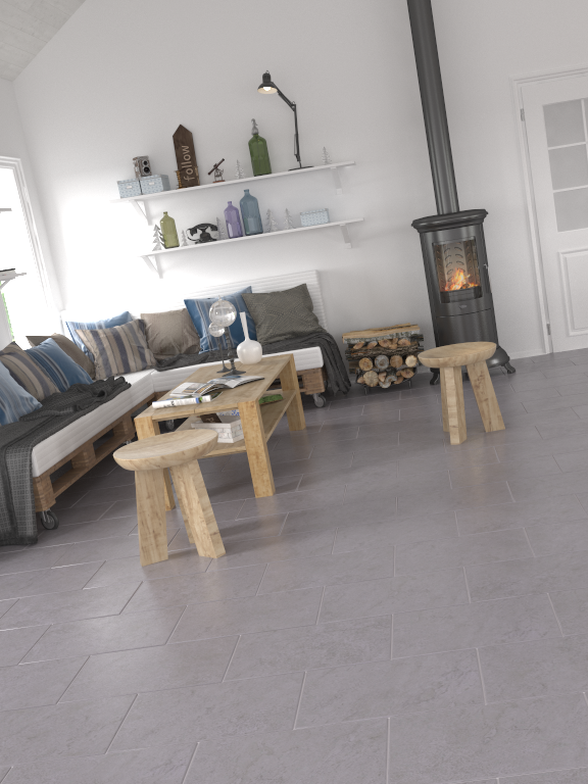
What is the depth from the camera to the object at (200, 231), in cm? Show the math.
Edge pixels: (186, 235), (218, 230)
Physical size parallel to the image plane ≈ 23.9 cm
Size in the image = √((218 - 186)² + (235 - 230)²) = 32 px
Focal length ≈ 910 px
Distance = focal length · physical size / size in the image = 910 · 23.9 / 32 = 679.7 cm
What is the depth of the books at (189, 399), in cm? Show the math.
Edge pixels: (151, 405), (218, 394)
Physical size parallel to the image plane ≈ 34.6 cm
Size in the image = √((218 - 151)² + (405 - 394)²) = 68 px
Distance = focal length · physical size / size in the image = 910 · 34.6 / 68 = 463.0 cm
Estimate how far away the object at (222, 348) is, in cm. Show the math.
Edge pixels: (211, 320), (228, 374)
Physical size parallel to the image plane ≈ 34.3 cm
Size in the image = √((228 - 211)² + (374 - 320)²) = 57 px
Distance = focal length · physical size / size in the image = 910 · 34.3 / 57 = 547.6 cm
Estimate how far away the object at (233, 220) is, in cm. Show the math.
Edge pixels: (229, 201), (236, 237)
Physical size parallel to the image plane ≈ 27.5 cm
Size in the image = √((236 - 229)² + (237 - 201)²) = 37 px
Distance = focal length · physical size / size in the image = 910 · 27.5 / 37 = 676.4 cm
